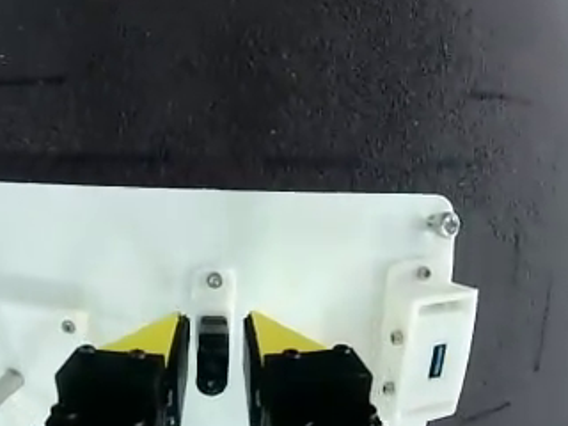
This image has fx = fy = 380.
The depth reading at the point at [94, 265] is 115 mm.
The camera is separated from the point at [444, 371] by 117 mm.
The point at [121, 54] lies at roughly 122 mm from the camera.
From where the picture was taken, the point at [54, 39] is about 116 mm away.
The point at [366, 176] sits 140 mm from the camera.
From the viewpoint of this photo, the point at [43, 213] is 111 mm away.
